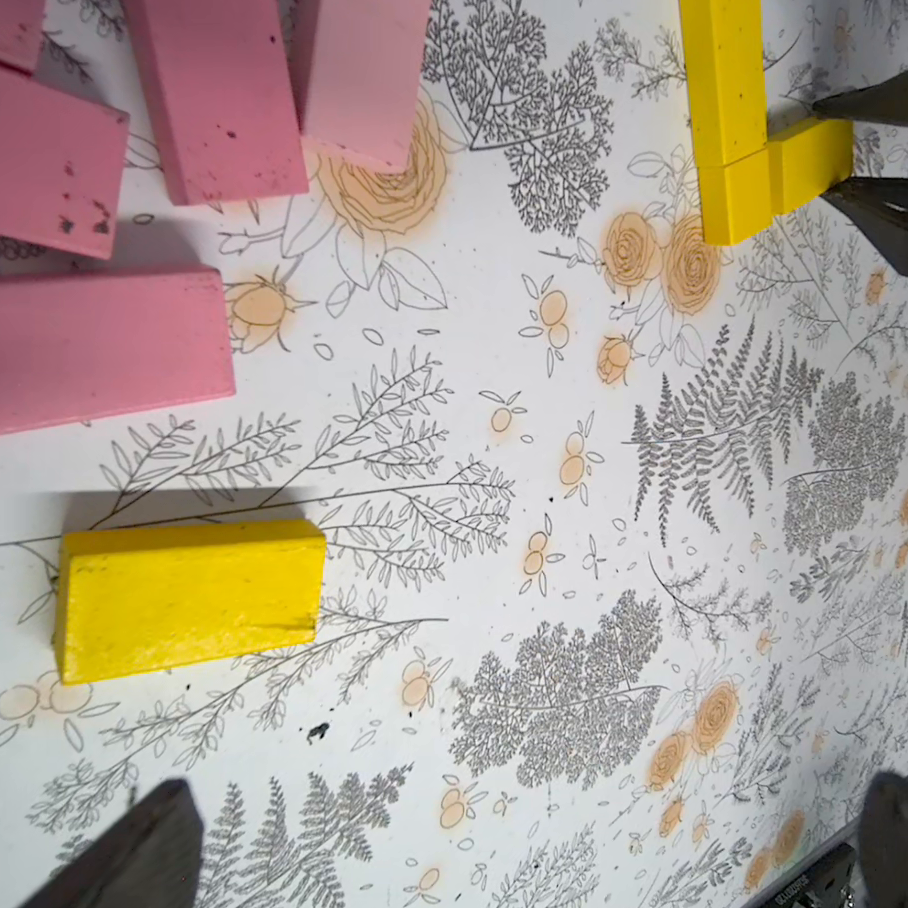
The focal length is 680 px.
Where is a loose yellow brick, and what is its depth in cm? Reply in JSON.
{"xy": [191, 598], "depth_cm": 16.7}
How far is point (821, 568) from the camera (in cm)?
42.8
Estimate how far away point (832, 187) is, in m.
0.316
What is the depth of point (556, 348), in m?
0.247
